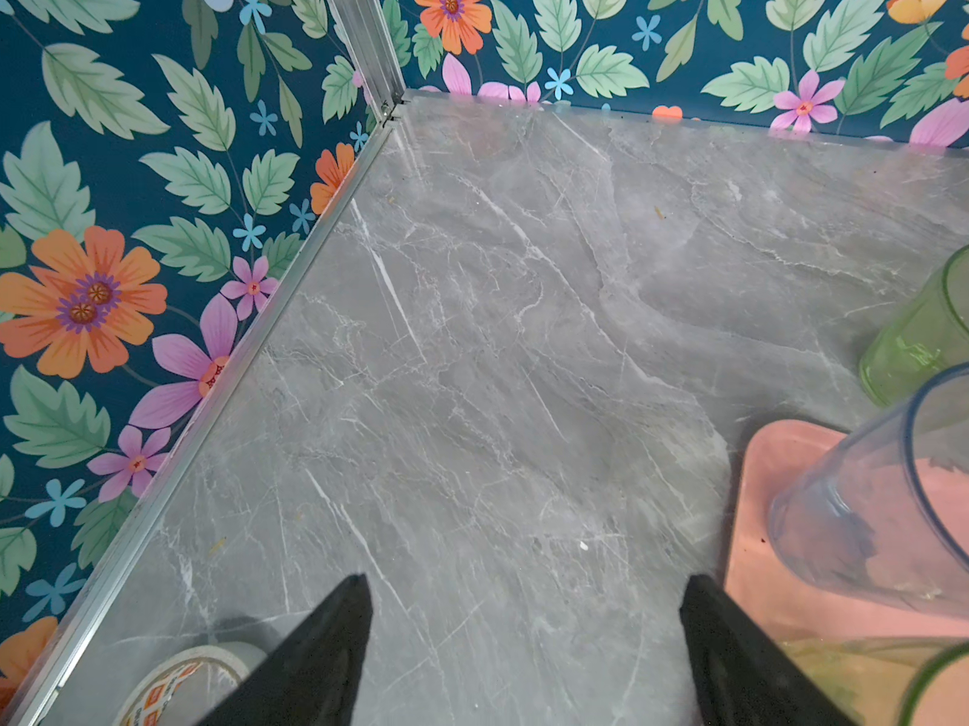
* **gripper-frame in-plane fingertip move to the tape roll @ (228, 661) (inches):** 7 to the left; 6 down
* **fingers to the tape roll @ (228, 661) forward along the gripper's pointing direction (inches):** 3
